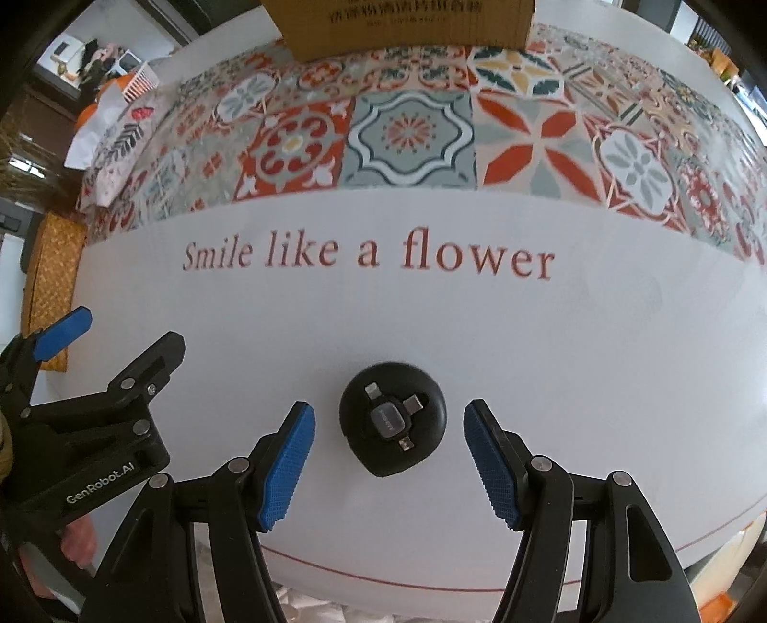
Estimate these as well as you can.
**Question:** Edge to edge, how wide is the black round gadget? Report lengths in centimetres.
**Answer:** 5.2

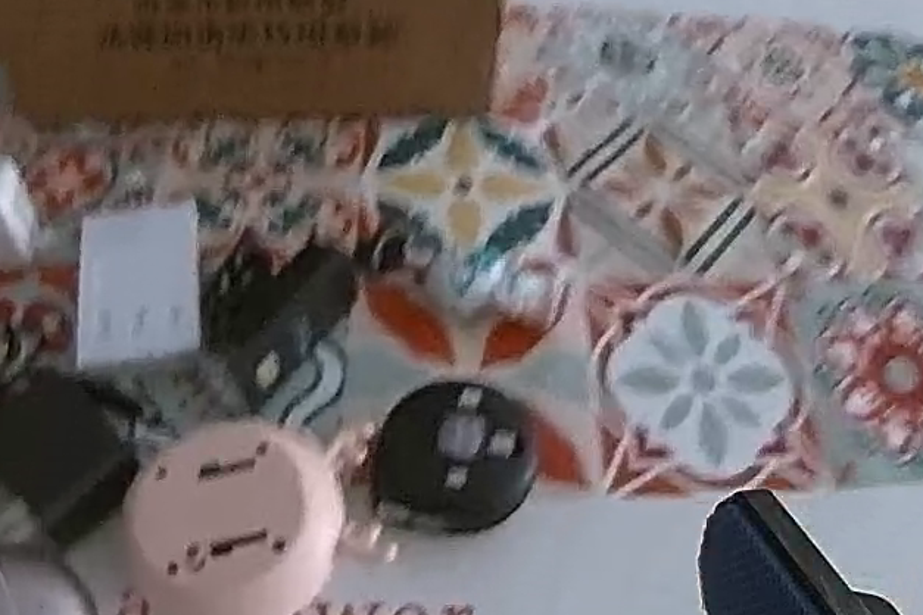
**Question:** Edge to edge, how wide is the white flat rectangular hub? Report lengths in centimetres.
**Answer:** 5.0

